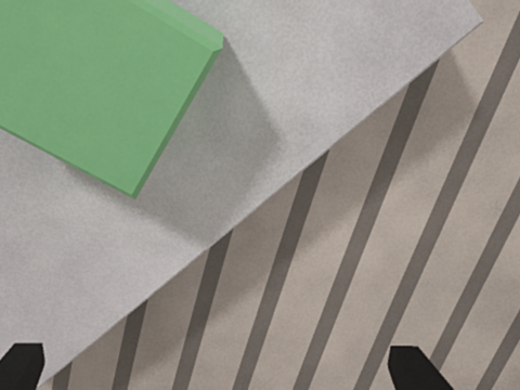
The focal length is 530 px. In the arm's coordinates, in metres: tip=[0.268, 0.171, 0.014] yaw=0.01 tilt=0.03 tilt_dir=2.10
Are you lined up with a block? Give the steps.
Block: pixel (87, 79)
Where the gripper would land: (220, 226)
Gap right in the picture ≈ -0.028 m
Gap up in the picture ≈ 0.048 m
Picture right, in the arm's axes = (cos(yaw), sin(yaw)) = (cos(0.01), sin(0.01)) = (1.000, 0.010)
Picture up, in the arm's axes = (-sin(yaw), cos(yaw)) = (-0.010, 1.000)
Move = gap right * picture right + gap up * picture up = -0.028 * (1.000, 0.010) + 0.048 * (-0.010, 1.000) = (-0.028, 0.048) m
Target = tip + move = (0.268, 0.171) + (-0.028, 0.048) = (0.240, 0.219) m
Length of the move = sqrt((-0.028)^2 + 0.048^2) = 0.056 m
Lined up (within 0.02 m)? 0.056 >= 0.02, so no
